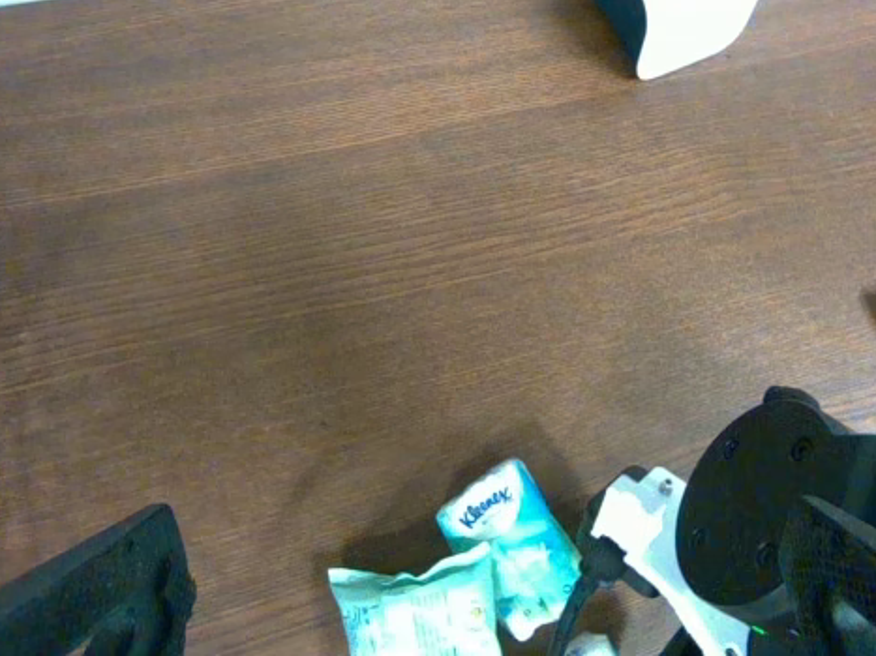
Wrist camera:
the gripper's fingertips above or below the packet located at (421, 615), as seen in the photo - Above
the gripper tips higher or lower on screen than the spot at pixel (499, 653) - Higher
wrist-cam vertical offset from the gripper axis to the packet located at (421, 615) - Down 0.183 meters
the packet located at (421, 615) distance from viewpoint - 0.291 meters
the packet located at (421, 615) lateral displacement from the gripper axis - Left 0.032 meters
